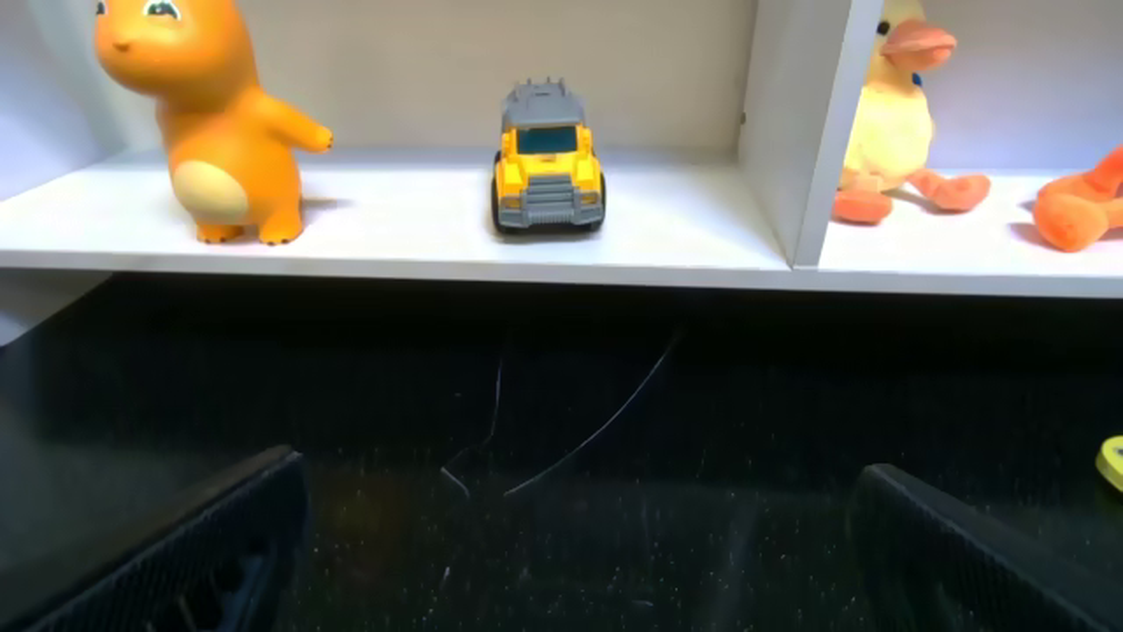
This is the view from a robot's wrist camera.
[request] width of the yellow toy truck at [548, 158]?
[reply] roughly 54 millimeters
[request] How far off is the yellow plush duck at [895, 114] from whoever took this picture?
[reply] roughly 324 millimeters
